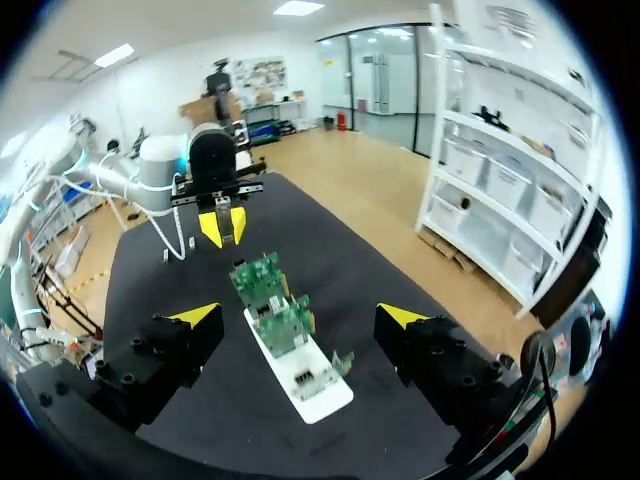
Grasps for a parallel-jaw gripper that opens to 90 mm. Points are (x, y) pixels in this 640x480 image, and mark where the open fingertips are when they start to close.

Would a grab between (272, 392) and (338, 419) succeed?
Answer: No

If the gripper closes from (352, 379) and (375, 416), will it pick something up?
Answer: No

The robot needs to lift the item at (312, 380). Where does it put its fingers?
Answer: [[292, 360], [356, 388]]

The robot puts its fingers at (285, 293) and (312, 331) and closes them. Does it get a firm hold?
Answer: Yes

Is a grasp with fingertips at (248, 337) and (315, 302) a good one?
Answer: Yes

